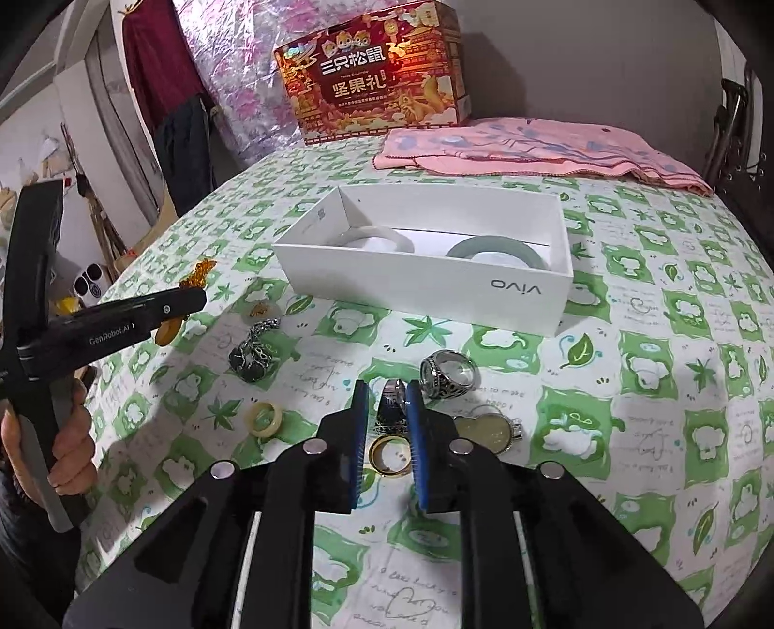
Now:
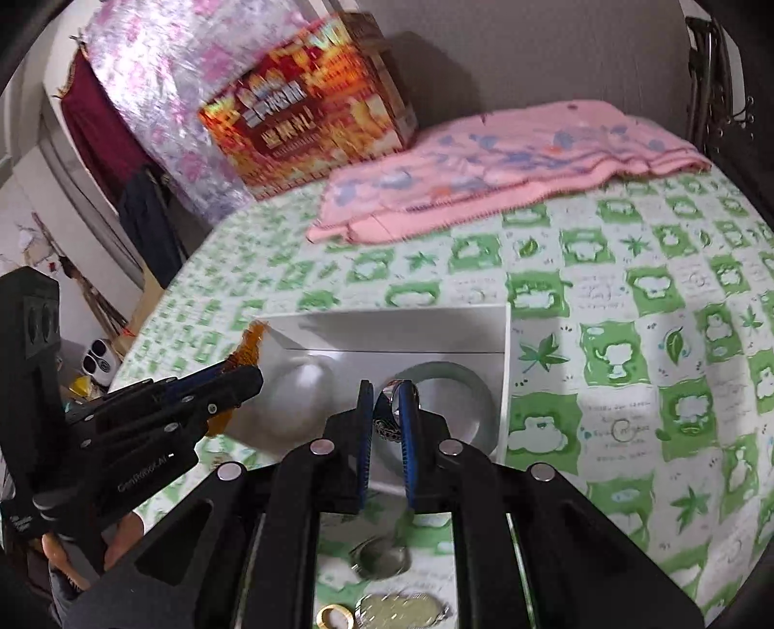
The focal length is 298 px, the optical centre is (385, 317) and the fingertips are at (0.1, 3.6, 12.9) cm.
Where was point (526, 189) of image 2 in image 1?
[562, 165]
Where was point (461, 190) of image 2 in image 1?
[511, 155]
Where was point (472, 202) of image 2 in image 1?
[520, 162]
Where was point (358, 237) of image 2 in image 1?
[423, 167]
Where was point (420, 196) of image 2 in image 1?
[478, 151]
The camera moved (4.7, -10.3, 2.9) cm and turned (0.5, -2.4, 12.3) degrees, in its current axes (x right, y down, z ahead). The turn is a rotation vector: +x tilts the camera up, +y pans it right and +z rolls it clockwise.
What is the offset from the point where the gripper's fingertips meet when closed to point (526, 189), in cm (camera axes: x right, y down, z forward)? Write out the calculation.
Match in image 1: (562, 165)
Lens distortion: too large to triangulate
Depth ≈ 24.6 cm
Right of the camera ≈ 13.7 cm
Down from the camera ≈ -12.4 cm
Offset = (right, down, depth) - fingertips = (13.7, -12.4, 24.6) - (0.1, 3.6, 12.9) = (13.6, -16.0, 11.7) cm
Between the fingers? no
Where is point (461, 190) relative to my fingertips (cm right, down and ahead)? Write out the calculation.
Match in image 1: (511, 155)
Lens distortion: too large to triangulate
Depth ≈ 27.8 cm
Right of the camera ≈ 7.8 cm
Down from the camera ≈ -13.0 cm
Offset = (right, down, depth) - fingertips = (7.8, -13.0, 27.8) - (0.1, 3.6, 12.9) = (7.7, -16.6, 14.9) cm
Between the fingers? no
